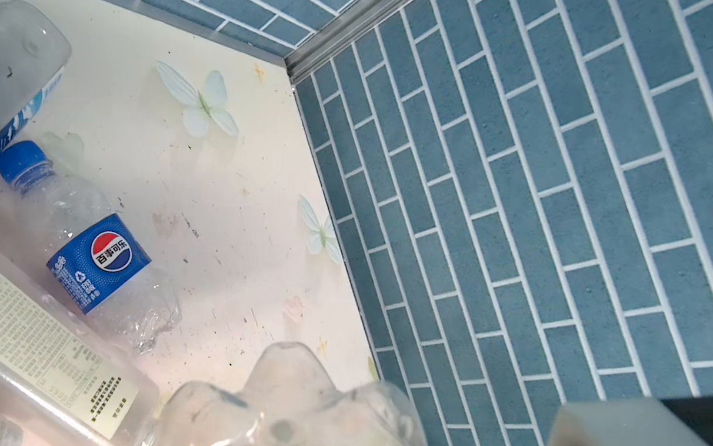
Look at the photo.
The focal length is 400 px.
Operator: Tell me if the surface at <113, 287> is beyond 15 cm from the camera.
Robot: yes
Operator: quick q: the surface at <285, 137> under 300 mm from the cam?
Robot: no
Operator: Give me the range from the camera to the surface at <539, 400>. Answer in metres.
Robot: 0.593 m or so.
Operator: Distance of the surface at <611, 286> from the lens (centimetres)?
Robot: Close to 55.3 cm.
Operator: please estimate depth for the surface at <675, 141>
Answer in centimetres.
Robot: Depth: 52.3 cm.
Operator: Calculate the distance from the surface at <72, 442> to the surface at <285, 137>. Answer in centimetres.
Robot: 46.0 cm or so.
